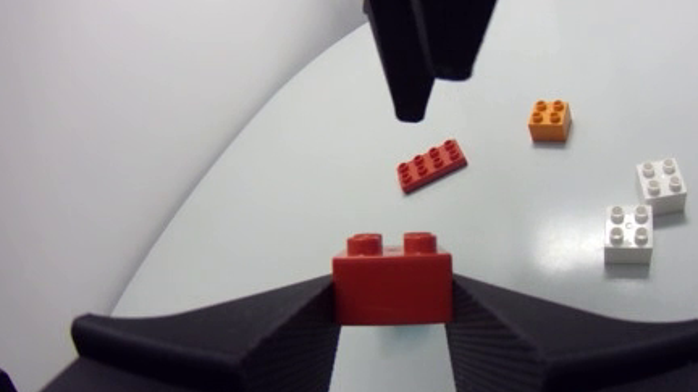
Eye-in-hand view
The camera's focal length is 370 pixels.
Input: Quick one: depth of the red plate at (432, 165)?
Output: 32.3 centimetres
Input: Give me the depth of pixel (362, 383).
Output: 22.7 centimetres
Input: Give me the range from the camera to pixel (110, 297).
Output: 55.7 centimetres
